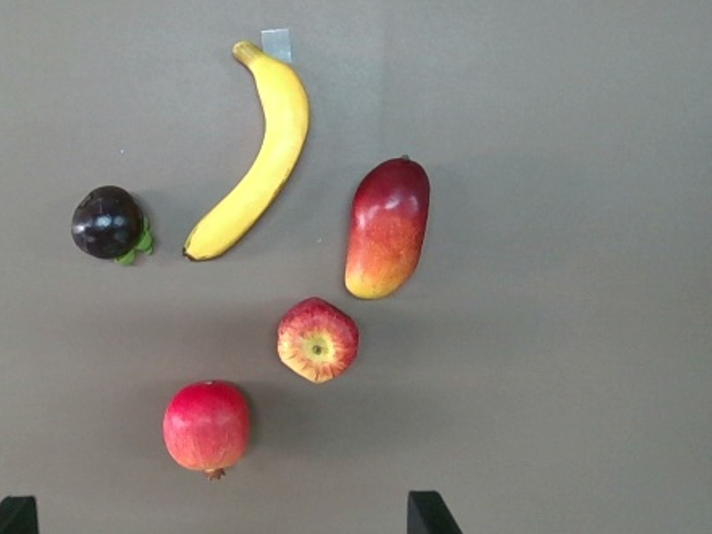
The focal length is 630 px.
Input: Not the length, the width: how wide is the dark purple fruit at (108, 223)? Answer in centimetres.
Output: 6.1
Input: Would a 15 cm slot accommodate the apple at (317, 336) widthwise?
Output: Yes
